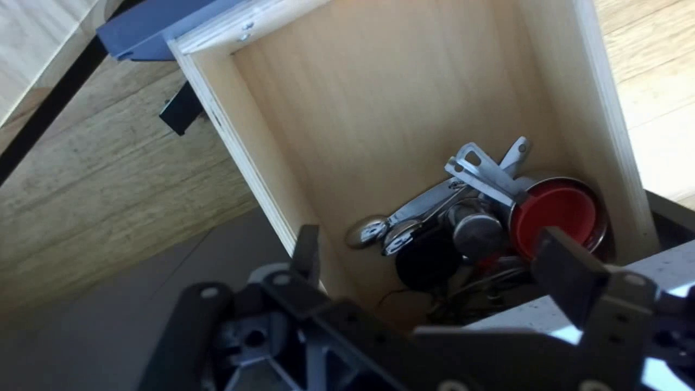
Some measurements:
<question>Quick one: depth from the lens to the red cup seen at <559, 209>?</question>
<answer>Roughly 0.349 m.</answer>
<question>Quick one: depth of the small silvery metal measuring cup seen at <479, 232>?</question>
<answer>Roughly 0.366 m.</answer>
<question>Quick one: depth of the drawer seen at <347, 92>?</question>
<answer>Roughly 0.361 m.</answer>
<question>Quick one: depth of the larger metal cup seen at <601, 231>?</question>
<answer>Roughly 0.348 m.</answer>
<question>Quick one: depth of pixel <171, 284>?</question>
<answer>Roughly 0.853 m.</answer>
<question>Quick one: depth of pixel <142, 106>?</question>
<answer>Roughly 1.166 m.</answer>
